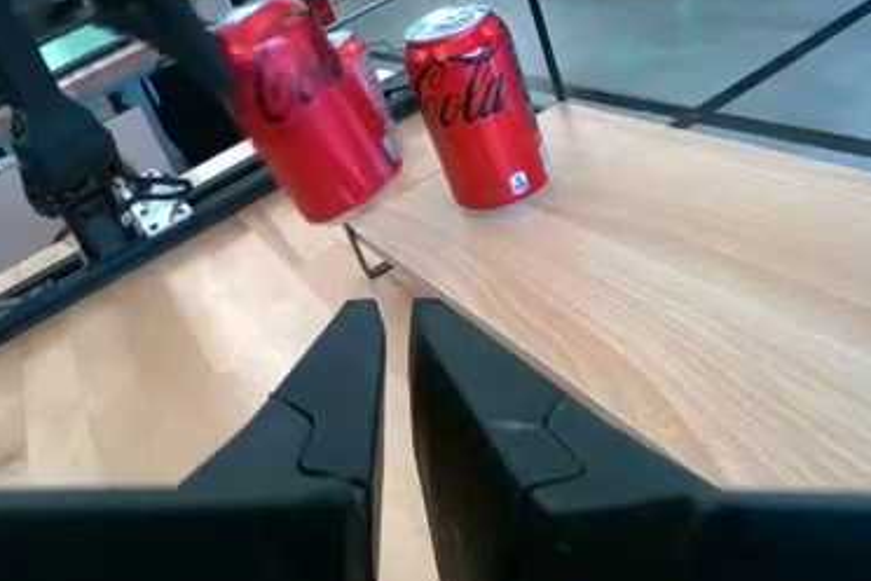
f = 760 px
> Which direction and how far sideways to align the fingertips with the can @ (310, 118), in cm? Answer in a sentence.
The left-right offset of the can @ (310, 118) with respect to the end effector is 1.9 cm left.
> From this vantage point, how far off is the can @ (310, 118), in cm? Answer in a sentence.
From the viewpoint of this photo, the can @ (310, 118) is 39.8 cm away.
> How much does the wrist need to advance for the fingertips to be even with the silver lid @ (450, 22), in cm? Answer in a sentence.
Along the tool axis, the silver lid @ (450, 22) sits beyond the tool tip by 37.0 cm.
> Does the silver lid @ (450, 22) lie left or right of the jaws? Answer in a sentence.
Measured against the claw, the silver lid @ (450, 22) lies right.
